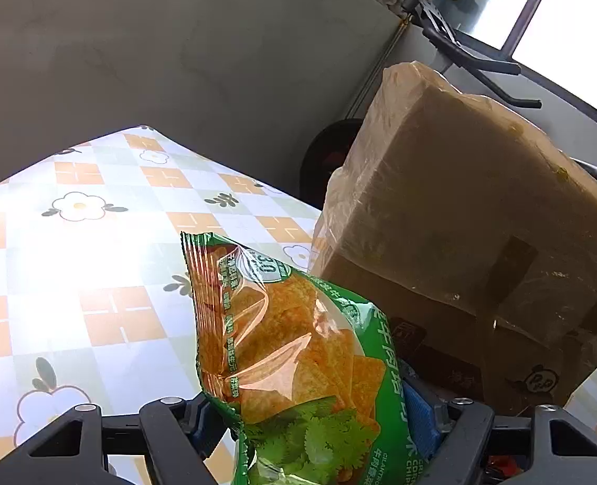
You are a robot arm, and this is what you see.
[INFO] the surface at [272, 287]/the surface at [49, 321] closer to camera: The surface at [272, 287]
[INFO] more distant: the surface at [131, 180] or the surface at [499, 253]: The surface at [131, 180]
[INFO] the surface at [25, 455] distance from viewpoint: 5.9 cm
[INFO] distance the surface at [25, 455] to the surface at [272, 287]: 8.7 cm
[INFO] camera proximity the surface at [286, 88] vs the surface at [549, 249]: The surface at [549, 249]
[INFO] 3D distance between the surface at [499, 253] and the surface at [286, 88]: 122.0 cm
